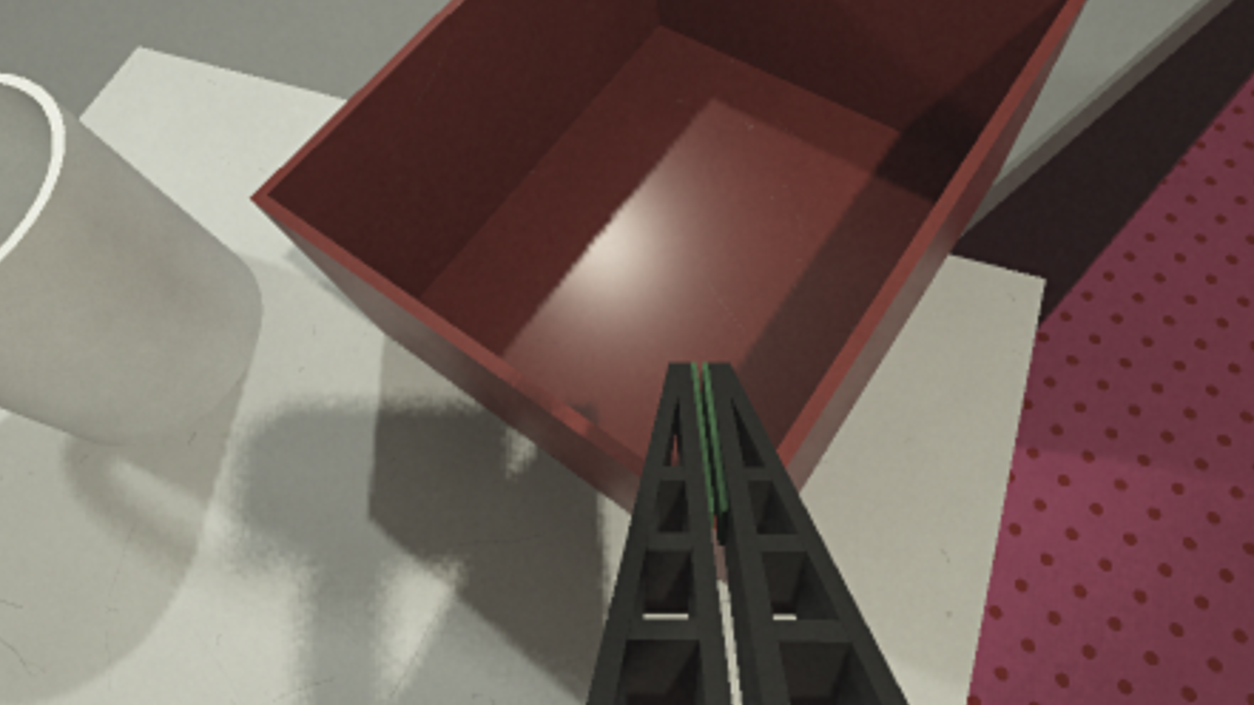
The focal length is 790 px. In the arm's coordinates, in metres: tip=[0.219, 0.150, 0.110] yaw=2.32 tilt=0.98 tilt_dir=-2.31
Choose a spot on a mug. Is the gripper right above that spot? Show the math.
Mug: at (58, 302)
Spot straight below the gripper: (717, 523)
Error right in the picture ≈ -0.161 m
Error up in the picture ≈ 0.044 m
Picture right, in the arm's axes = (cos(yaw), sin(yaw)) = (cos(2.32), sin(2.32)) = (-0.681, 0.732)
Picture up, in the arm's axes = (-sin(yaw), cos(yaw)) = (-0.732, -0.681)
Move = error right · picture right + error up · picture up = -0.161 · (-0.681, 0.732) + 0.044 · (-0.732, -0.681) = (0.077, -0.148) m
New position = tip + move = (0.219, 0.150) + (0.077, -0.148) = (0.296, 0.002) m
Length of the move = √(0.077² + (-0.148)²) = 0.167 m
Lined up (within 0.02 m)? 0.167 ≥ 0.02, so no
